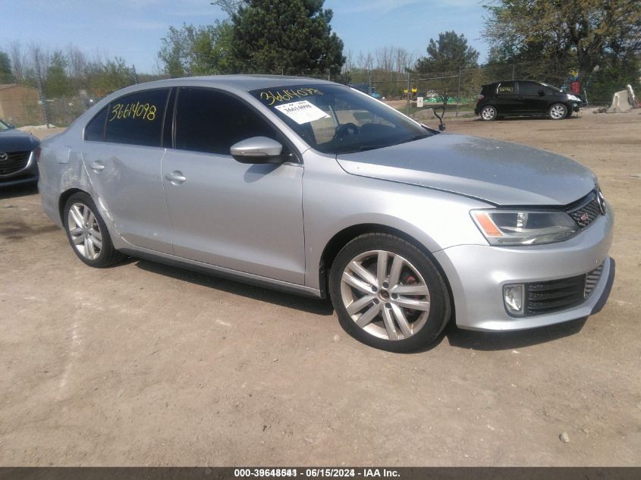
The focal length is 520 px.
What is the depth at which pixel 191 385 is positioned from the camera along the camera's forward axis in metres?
2.99

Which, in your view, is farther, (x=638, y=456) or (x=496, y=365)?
(x=496, y=365)

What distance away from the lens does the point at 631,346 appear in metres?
3.10

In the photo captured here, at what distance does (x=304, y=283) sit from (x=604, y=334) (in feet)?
6.24

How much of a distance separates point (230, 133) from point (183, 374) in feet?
5.53

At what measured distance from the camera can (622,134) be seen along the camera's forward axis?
1373cm

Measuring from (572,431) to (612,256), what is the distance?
8.51ft

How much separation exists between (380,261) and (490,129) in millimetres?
16321

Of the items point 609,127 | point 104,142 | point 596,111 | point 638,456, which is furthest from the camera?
point 596,111

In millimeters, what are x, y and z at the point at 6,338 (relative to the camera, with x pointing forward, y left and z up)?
(3672, 2197, -690)

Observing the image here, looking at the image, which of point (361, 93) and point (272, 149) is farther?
point (361, 93)

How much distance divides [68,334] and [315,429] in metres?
2.09

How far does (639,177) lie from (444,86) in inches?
845

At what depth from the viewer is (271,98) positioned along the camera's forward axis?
12.1 ft

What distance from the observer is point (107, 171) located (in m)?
4.40

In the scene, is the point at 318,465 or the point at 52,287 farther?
the point at 52,287

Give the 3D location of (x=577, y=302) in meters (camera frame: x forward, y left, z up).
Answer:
(2.96, -1.45, -0.35)

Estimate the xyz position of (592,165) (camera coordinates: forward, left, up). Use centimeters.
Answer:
(868, -450, 123)

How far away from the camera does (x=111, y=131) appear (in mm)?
4508

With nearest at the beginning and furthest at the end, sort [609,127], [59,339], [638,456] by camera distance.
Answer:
1. [638,456]
2. [59,339]
3. [609,127]

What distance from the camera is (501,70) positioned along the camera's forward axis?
2650 cm

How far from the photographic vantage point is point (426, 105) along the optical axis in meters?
27.2

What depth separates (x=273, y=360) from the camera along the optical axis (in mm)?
3205
